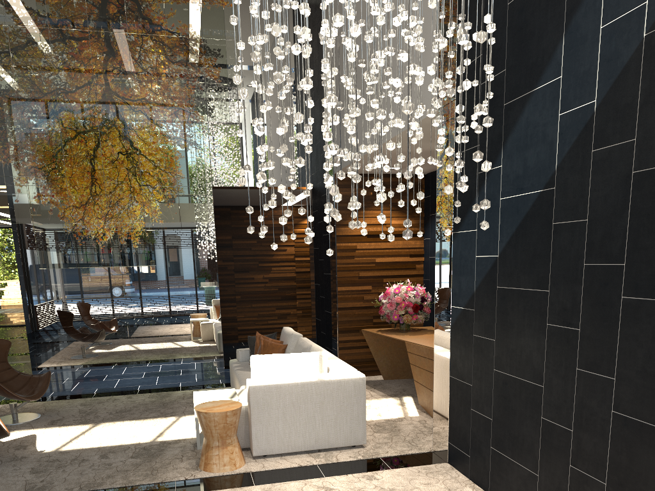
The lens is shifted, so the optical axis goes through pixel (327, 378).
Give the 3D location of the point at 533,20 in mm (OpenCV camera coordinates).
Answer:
(1150, -2003, 3085)

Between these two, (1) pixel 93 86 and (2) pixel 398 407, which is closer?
(2) pixel 398 407

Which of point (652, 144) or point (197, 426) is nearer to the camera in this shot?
point (652, 144)

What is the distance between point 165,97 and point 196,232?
74.5 inches

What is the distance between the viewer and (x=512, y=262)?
346cm

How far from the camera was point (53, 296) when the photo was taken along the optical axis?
805 centimetres

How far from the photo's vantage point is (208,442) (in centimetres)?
452

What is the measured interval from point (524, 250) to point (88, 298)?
6.78m

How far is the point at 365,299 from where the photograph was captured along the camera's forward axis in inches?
305

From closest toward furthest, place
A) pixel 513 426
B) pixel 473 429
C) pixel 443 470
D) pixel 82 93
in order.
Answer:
pixel 513 426 < pixel 473 429 < pixel 443 470 < pixel 82 93

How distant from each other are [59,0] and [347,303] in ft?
16.5

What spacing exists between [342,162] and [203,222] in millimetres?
2550

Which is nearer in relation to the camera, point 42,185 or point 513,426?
point 513,426

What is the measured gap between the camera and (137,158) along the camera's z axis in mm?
7128

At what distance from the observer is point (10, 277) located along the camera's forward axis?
1598 centimetres

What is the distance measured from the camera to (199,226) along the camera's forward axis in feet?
27.4

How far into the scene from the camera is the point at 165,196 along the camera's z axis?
7.30 metres

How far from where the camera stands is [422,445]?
198 inches

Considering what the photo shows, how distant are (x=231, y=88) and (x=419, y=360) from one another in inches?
200

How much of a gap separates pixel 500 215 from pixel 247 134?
585cm

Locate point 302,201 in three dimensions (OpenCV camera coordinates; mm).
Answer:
(-481, -3441, 10765)

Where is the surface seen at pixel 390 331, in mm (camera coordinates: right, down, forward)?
(823, -607, 7201)

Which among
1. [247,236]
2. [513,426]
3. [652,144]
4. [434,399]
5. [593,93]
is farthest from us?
[247,236]
